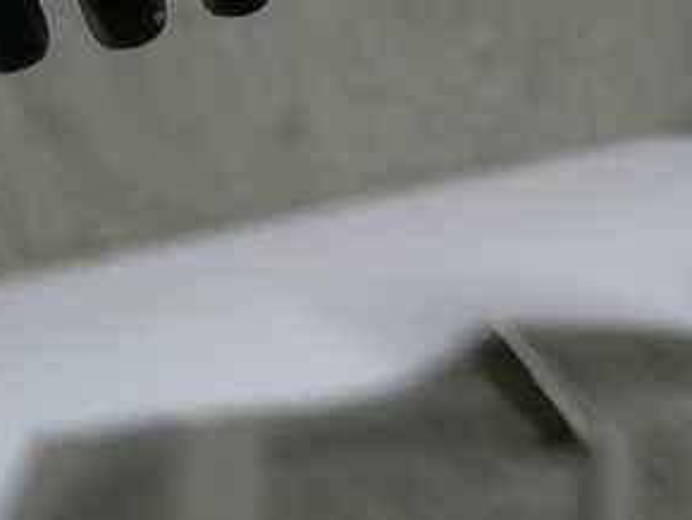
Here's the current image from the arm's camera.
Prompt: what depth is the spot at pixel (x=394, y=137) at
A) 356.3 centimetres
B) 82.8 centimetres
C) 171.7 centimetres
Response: B) 82.8 centimetres

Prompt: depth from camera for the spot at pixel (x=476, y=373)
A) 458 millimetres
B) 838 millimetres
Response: A) 458 millimetres

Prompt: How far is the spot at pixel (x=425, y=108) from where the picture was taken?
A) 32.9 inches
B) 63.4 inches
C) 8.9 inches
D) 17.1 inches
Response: A) 32.9 inches

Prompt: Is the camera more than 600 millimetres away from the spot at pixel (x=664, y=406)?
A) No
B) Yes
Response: A) No

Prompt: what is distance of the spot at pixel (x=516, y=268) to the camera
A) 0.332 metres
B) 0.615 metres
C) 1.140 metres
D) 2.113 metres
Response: B) 0.615 metres

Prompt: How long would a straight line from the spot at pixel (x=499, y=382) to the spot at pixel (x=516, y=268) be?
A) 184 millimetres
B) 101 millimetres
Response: A) 184 millimetres

